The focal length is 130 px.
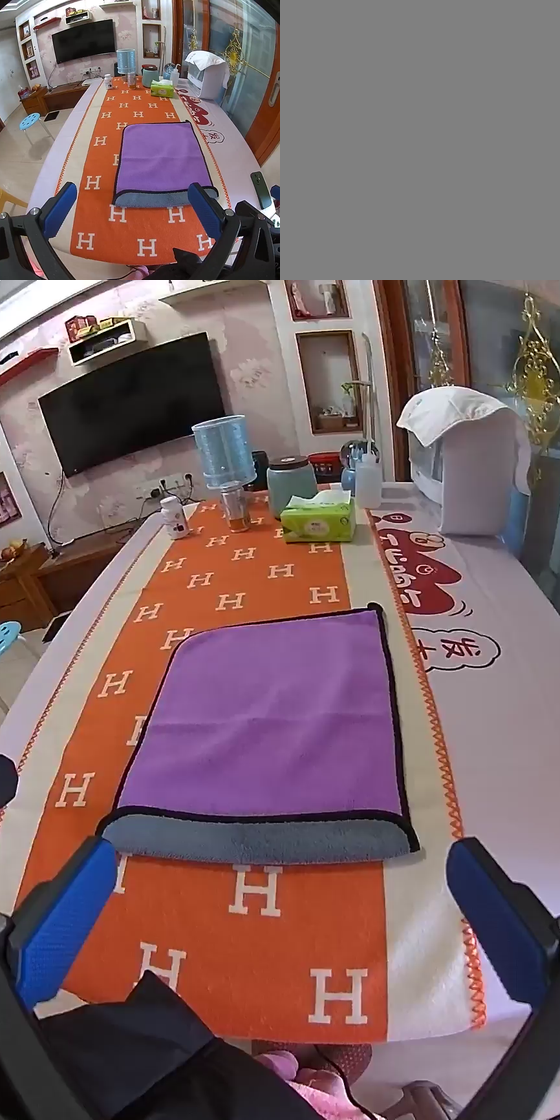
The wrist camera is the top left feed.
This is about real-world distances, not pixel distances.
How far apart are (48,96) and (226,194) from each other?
2.657 metres

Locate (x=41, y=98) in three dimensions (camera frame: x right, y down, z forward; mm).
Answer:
(-1782, -791, 1861)

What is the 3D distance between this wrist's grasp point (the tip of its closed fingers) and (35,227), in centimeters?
9.8

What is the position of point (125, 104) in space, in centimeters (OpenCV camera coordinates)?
(-7.5, -19.1, 68.2)

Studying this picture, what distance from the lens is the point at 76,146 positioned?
461 millimetres

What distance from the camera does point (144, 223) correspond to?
27.9cm

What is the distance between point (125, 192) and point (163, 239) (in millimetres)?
157

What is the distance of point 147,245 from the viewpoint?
0.237 metres

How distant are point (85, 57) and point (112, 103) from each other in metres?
1.881

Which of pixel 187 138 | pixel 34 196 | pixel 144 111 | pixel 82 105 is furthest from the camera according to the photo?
pixel 82 105

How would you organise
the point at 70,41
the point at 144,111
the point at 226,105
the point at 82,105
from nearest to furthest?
the point at 144,111
the point at 82,105
the point at 226,105
the point at 70,41

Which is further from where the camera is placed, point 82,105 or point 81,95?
point 81,95

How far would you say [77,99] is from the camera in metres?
2.030

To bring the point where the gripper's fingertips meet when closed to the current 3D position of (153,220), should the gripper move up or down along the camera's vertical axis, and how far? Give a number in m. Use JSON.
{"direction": "down", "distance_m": 0.157}

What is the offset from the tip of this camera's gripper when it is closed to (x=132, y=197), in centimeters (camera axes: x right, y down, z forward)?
(-0.8, 10.4, 18.3)

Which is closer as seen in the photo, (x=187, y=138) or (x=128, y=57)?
(x=187, y=138)

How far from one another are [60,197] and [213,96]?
2.990ft

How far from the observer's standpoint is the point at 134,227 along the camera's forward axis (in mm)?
270

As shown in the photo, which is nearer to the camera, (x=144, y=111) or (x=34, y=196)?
(x=34, y=196)

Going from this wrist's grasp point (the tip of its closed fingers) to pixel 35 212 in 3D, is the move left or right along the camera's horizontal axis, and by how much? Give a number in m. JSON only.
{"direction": "left", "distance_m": 0.057}

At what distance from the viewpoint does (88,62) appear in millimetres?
1937

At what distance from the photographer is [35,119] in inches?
44.82

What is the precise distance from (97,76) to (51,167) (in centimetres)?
218.7

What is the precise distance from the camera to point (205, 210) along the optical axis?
0.077 m

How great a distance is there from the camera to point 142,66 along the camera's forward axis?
1798 millimetres

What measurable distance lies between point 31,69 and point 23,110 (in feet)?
3.929

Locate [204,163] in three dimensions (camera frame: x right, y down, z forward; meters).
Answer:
(0.222, 0.075, 0.407)
